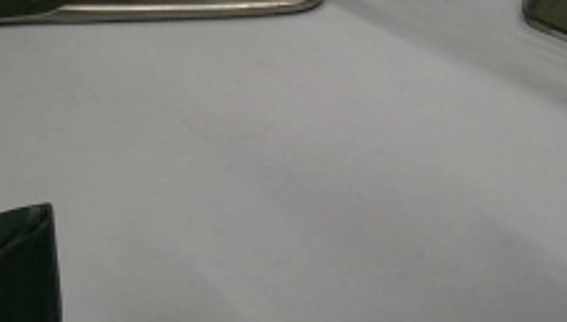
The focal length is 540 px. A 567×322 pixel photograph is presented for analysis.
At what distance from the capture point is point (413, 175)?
6.19 inches

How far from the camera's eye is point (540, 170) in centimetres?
15.4

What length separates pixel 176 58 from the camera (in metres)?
0.203

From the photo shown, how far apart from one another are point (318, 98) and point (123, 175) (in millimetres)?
68

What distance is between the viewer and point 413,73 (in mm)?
184

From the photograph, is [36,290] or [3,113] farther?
[3,113]

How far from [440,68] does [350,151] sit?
0.152 ft

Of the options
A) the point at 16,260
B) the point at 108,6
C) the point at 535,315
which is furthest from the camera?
the point at 108,6

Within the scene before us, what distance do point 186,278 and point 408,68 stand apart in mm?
102

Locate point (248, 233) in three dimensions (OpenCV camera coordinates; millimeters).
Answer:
(-10, 20, 150)

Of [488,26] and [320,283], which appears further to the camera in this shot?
[488,26]

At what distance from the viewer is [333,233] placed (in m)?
0.148

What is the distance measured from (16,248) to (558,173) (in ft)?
0.457

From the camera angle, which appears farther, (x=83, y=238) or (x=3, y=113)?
(x=3, y=113)

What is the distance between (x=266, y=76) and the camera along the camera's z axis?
0.192 m

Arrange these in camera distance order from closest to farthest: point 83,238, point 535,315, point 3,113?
point 535,315 < point 83,238 < point 3,113

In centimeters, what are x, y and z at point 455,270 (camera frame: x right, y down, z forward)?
(4.3, 2.8, 13.7)

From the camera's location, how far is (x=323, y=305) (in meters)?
0.135

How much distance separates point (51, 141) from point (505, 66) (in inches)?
6.07

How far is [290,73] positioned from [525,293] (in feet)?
0.336

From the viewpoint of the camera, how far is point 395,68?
18.7 cm

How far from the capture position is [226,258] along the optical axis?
146 millimetres

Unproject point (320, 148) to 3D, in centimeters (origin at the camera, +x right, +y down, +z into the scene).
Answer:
(1.1, -0.4, 16.8)
